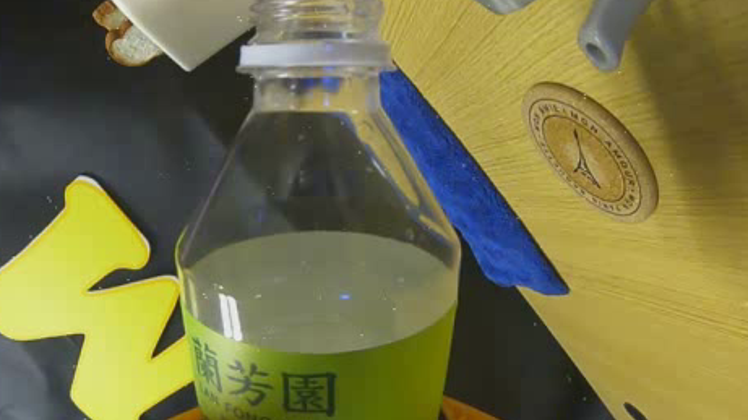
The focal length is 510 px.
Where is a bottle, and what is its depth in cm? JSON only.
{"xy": [317, 250], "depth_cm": 8.5}
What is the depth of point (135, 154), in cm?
58.7
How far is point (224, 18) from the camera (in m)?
0.480
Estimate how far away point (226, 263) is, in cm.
8.8
